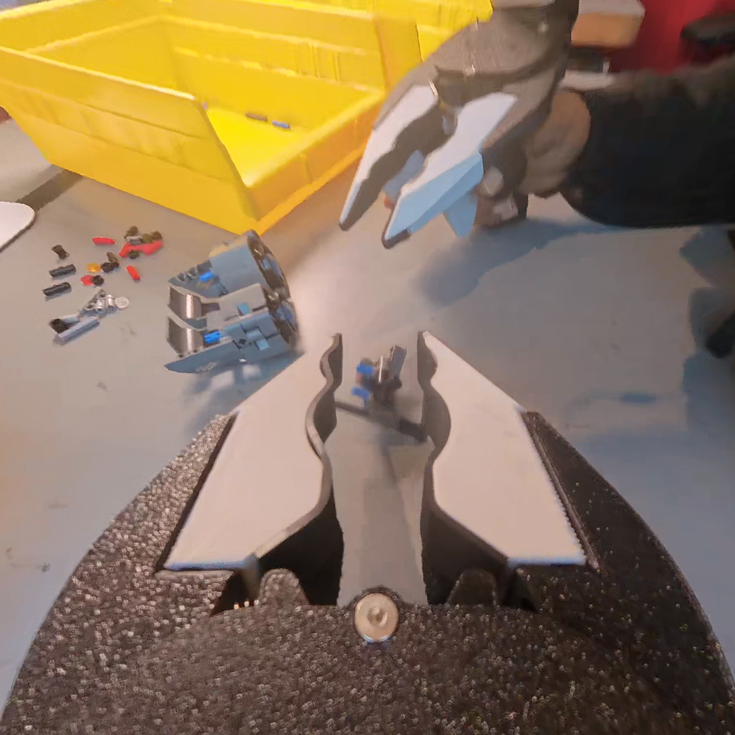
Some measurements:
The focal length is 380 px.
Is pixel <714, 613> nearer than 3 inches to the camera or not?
no
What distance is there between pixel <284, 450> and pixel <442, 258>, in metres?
about 0.247 metres
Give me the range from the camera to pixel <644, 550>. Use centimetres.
about 6.1 centimetres
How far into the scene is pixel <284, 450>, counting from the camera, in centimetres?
about 8.5 centimetres
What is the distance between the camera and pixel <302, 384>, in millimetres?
about 108 millimetres
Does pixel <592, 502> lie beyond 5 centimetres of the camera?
yes
